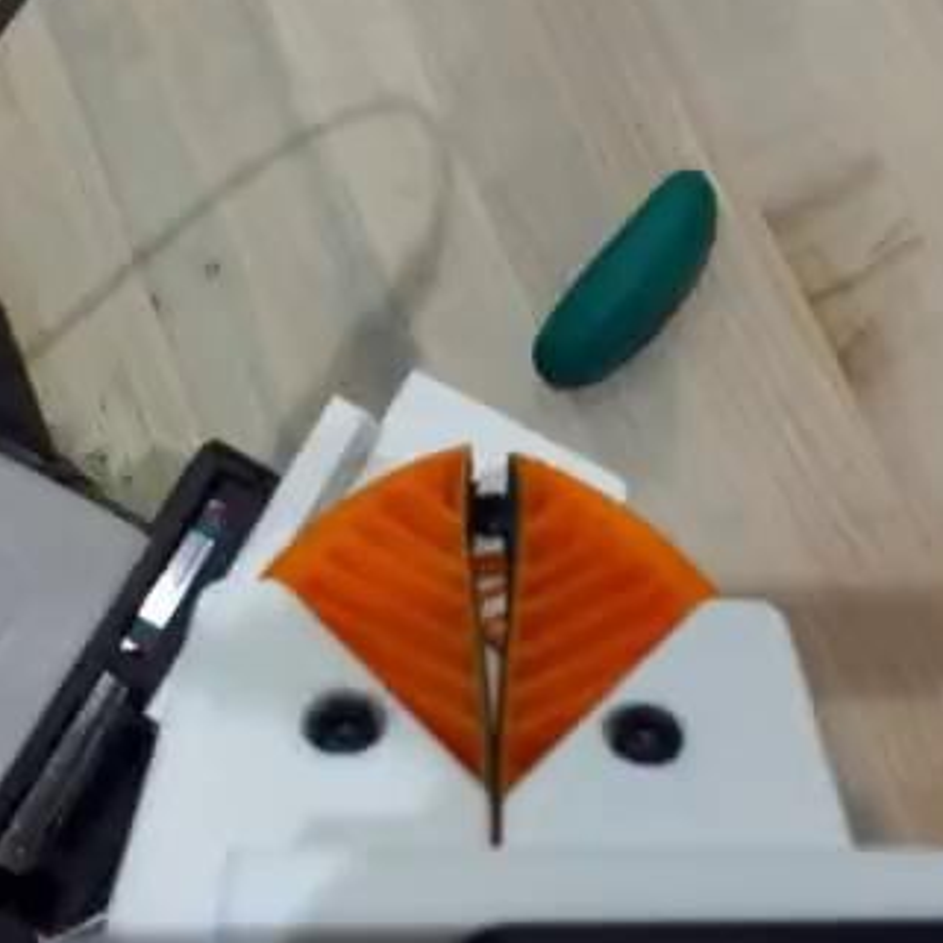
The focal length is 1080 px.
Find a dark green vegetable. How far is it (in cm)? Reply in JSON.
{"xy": [630, 283], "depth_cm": 36.7}
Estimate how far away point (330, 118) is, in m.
0.427
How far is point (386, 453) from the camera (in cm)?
22.7
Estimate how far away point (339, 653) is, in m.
0.125
